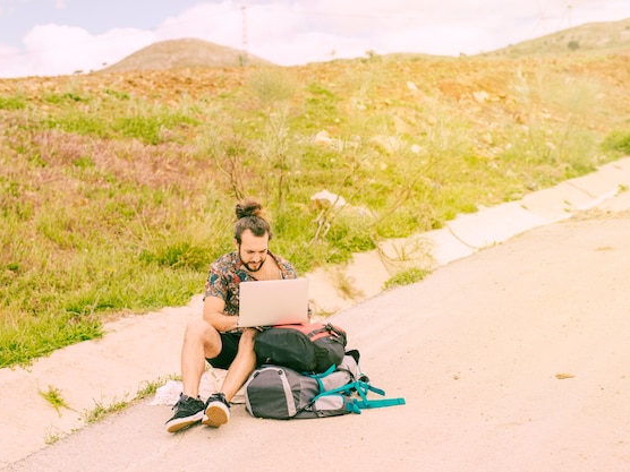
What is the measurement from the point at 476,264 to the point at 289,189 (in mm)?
2845

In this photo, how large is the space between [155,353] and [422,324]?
2.51 metres

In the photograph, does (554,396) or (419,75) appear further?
(419,75)

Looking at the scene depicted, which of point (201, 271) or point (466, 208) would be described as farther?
point (466, 208)

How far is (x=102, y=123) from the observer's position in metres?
11.4

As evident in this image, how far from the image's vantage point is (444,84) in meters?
20.4

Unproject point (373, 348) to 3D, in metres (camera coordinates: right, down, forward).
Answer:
(0.50, 0.97, 6.19)

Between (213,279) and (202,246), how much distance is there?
2.62m

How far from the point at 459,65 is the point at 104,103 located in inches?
577

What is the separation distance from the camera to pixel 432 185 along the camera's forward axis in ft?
39.6

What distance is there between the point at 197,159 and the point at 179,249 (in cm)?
360

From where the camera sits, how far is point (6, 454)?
432cm

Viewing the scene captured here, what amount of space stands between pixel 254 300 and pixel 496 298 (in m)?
3.60

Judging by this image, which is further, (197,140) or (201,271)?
(197,140)

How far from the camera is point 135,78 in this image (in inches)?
616

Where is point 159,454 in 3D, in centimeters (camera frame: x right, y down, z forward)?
(-92, 130, 423)

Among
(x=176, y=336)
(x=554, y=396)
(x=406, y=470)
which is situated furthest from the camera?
(x=176, y=336)

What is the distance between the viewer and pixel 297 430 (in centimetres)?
445

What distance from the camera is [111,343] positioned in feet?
18.8

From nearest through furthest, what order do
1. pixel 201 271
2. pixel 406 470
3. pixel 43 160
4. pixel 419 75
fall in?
pixel 406 470
pixel 201 271
pixel 43 160
pixel 419 75

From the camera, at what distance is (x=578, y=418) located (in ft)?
14.2

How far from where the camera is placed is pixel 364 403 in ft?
15.6

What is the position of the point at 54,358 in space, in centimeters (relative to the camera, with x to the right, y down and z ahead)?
(-193, 91, 529)
